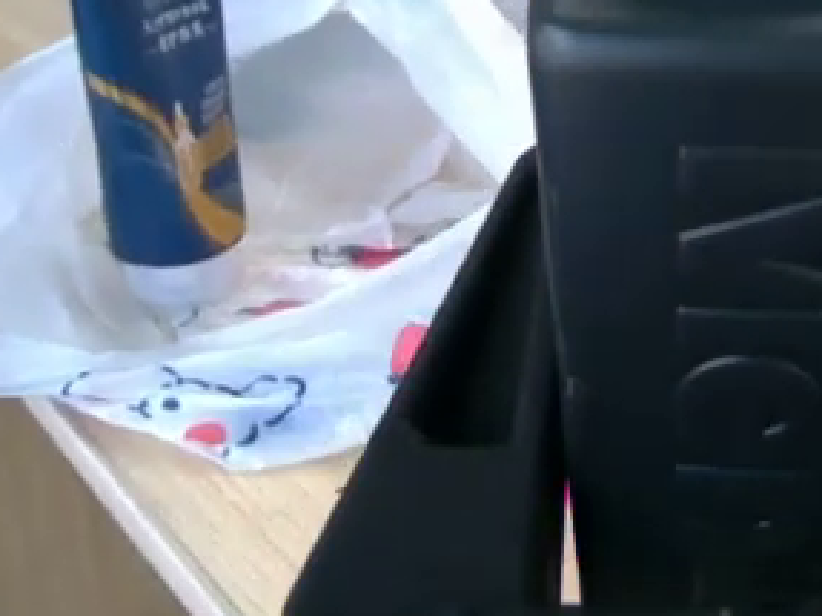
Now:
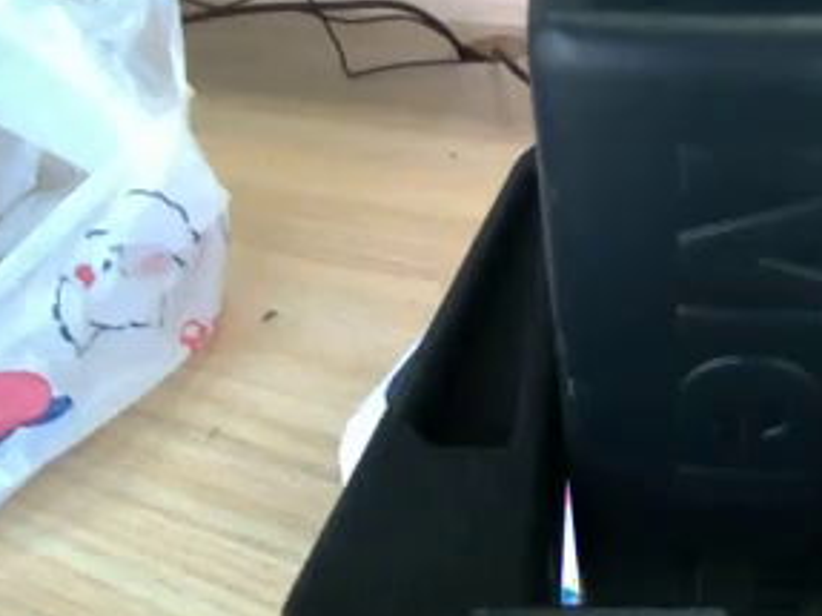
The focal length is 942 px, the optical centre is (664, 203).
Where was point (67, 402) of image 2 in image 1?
hidden
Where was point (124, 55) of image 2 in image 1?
hidden
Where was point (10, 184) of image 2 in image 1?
[421, 166]
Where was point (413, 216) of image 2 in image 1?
hidden
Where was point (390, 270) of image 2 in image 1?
hidden
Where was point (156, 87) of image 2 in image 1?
hidden
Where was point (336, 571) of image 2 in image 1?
on the gripper
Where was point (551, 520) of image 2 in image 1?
on the gripper
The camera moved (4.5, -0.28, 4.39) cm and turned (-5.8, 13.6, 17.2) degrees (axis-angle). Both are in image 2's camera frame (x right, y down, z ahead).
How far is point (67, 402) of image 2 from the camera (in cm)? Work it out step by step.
In image 1: hidden, so can't triangulate
Depth by eye ≈ 28.6 cm
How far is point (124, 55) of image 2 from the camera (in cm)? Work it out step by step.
In image 1: hidden, so can't triangulate
Depth by eye ≈ 37.2 cm
